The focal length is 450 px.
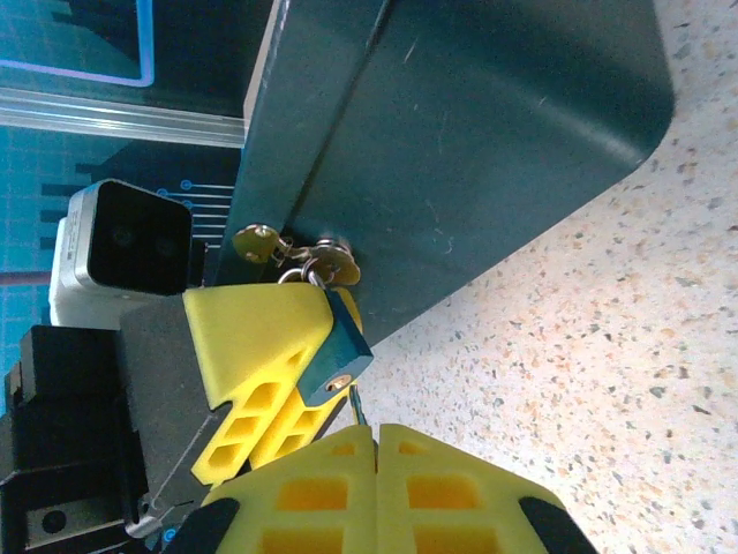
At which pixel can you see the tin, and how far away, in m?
(461, 150), 0.096 m

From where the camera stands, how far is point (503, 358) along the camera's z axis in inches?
7.46

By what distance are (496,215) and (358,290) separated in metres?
0.06

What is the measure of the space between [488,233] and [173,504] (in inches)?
4.56

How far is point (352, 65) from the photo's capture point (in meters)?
0.08

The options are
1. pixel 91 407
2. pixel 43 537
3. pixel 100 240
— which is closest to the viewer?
pixel 43 537

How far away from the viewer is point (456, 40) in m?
0.07

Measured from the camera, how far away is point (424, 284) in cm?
15.3

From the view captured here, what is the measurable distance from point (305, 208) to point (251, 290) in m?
0.03

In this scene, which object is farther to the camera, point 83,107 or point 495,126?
point 83,107

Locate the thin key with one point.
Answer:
[358, 405]

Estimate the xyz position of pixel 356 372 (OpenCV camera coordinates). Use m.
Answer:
(-0.004, 0.025, 0.126)

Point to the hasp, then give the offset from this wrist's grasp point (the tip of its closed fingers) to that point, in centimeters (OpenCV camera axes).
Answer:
[302,256], offset (-2.1, -4.2, 4.0)

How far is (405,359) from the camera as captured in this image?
26.7 cm

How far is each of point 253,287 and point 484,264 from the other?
7.0 cm

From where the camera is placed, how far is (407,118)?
90mm

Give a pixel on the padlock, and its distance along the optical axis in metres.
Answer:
(338,353), 0.122 metres

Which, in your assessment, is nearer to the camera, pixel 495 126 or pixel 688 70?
pixel 495 126

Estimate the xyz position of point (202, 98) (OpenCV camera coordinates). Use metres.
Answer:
(-0.280, -0.304, 0.746)

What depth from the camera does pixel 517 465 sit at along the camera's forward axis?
0.600 feet

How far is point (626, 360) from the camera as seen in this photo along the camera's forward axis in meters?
0.14
